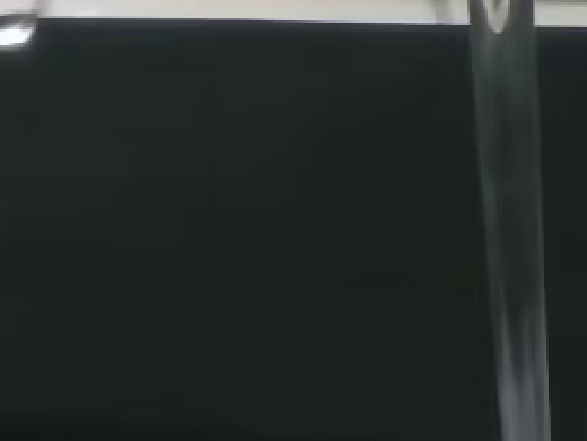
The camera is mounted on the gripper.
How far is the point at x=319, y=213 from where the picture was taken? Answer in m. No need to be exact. approximately 0.69 metres
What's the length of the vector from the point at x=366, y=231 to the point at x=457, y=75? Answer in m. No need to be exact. approximately 0.15 metres
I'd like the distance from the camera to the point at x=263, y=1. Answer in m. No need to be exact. approximately 2.28 metres
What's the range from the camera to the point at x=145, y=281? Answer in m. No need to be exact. approximately 0.65 metres
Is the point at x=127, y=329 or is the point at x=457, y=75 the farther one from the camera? the point at x=457, y=75
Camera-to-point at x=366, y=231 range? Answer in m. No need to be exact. approximately 0.67 metres
